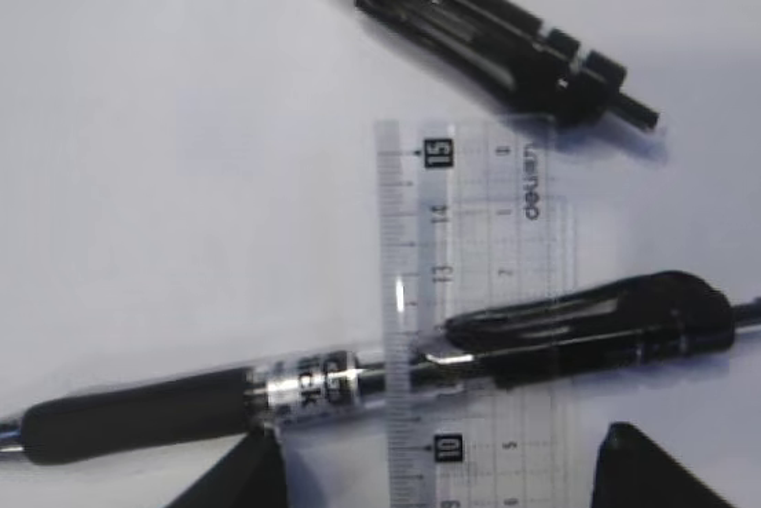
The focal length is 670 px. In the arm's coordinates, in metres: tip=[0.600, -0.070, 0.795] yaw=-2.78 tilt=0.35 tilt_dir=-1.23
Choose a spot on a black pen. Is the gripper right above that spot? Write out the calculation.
Black pen: at (414, 364)
Spot straight below the gripper: (435, 439)
Gap right in the image: about -0.003 m
Gap up in the image: about 0.014 m
Image right, in the arm's axes = (cos(yaw), sin(yaw)) = (cos(-2.78), sin(-2.78)) = (-0.935, -0.354)
Image up, in the arm's axes = (-sin(yaw), cos(yaw)) = (0.354, -0.935)
Move = gap right * image right + gap up * image up = -0.003 * (-0.935, -0.354) + 0.014 * (0.354, -0.935) = (0.008, -0.012) m
New position = tip + move = (0.600, -0.070) + (0.008, -0.012) = (0.608, -0.082) m
Length of the move = sqrt(0.008^2 + (-0.012)^2) = 0.014 m
Lined up (within 0.02 m)? 0.014 < 0.02, so yes
